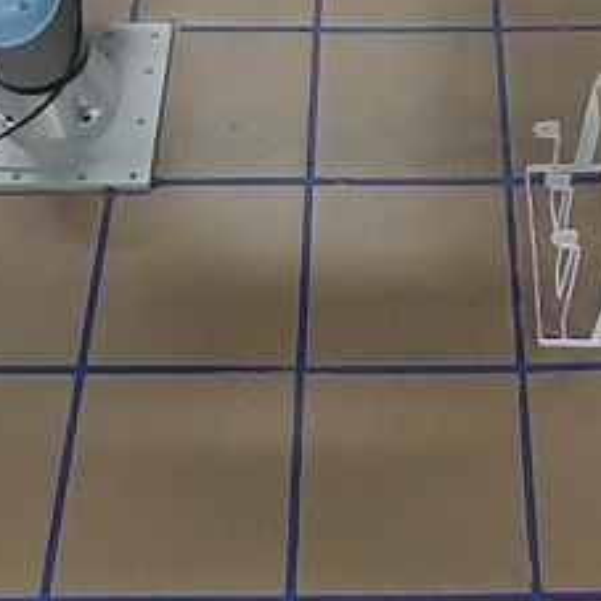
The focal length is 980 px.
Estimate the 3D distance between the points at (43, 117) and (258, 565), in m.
0.576
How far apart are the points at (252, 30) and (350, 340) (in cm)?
46.5
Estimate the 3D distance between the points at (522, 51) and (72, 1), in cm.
55.7
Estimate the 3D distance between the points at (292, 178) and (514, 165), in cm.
27.0
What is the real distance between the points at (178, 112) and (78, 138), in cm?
12.6
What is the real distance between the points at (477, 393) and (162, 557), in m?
0.359
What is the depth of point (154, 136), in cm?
120.4
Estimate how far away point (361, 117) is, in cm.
122.4
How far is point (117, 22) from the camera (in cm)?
129.5
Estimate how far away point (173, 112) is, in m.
1.227
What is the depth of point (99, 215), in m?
1.158
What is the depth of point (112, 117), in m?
1.202
